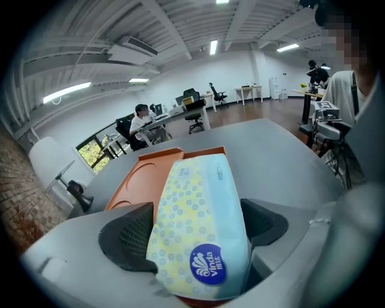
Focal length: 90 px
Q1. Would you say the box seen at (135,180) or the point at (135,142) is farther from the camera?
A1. the point at (135,142)

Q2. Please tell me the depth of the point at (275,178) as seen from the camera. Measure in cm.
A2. about 15.1 centimeters

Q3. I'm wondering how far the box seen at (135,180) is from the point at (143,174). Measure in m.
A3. about 0.020 meters

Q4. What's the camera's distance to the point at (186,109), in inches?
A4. about 43.8 inches

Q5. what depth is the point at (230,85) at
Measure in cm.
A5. about 300.7 centimeters

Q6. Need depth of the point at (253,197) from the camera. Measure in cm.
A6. about 14.4 centimeters

